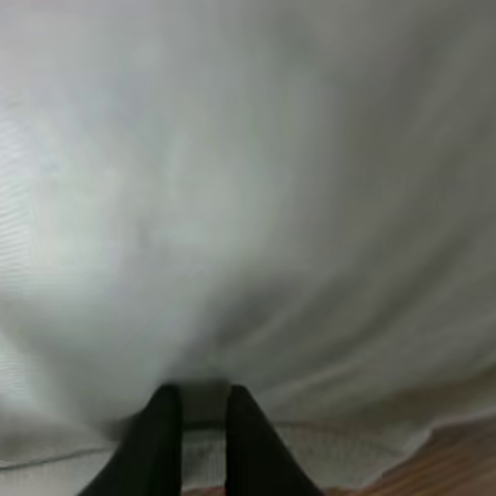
<question>Is the gripper currently to the right of the white cloth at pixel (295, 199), so that it must move left? Reply YES or NO.</question>
<answer>NO</answer>
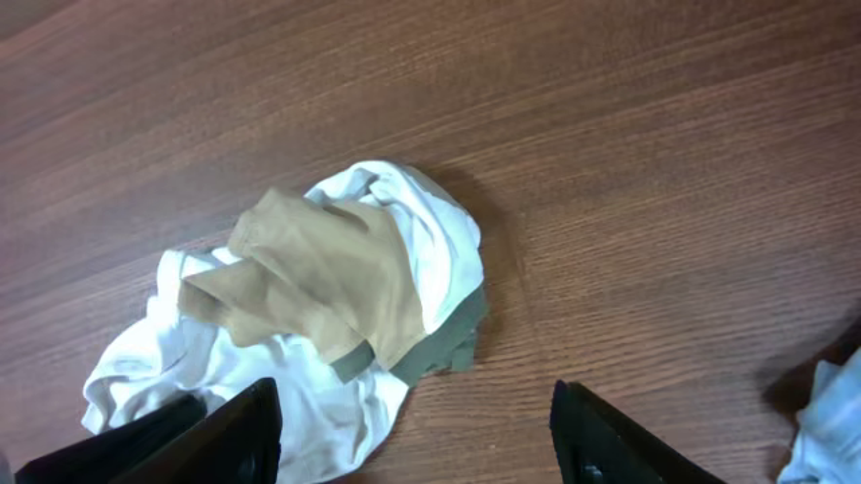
<question>Is the gripper currently to the right of the white cloth at pixel (826, 449), so that it must move left? Reply YES or NO.</question>
<answer>NO</answer>
